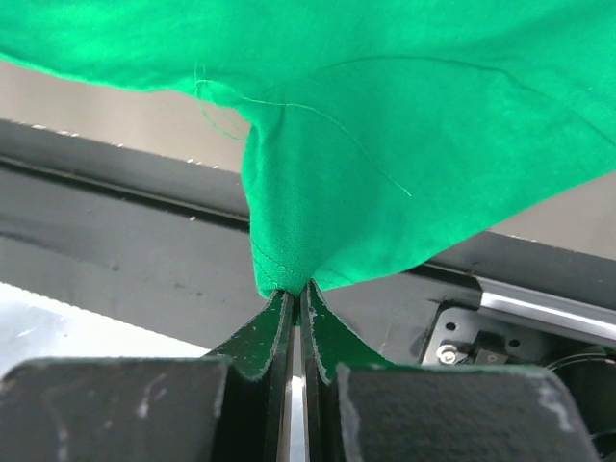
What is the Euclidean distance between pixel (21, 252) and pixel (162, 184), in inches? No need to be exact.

6 in

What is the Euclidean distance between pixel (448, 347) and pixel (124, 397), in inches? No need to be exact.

10 in

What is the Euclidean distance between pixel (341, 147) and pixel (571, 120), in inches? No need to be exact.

4 in

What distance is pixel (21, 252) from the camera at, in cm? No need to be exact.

About 33 cm.

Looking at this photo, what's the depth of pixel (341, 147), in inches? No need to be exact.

8 in or so.

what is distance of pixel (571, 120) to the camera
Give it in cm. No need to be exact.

Its depth is about 18 cm.

